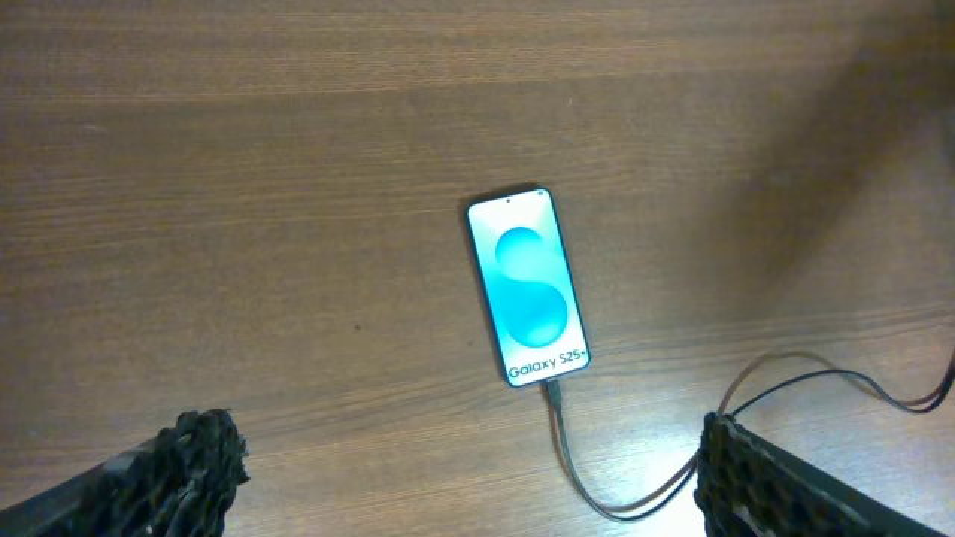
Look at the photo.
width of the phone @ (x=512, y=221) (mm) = 74
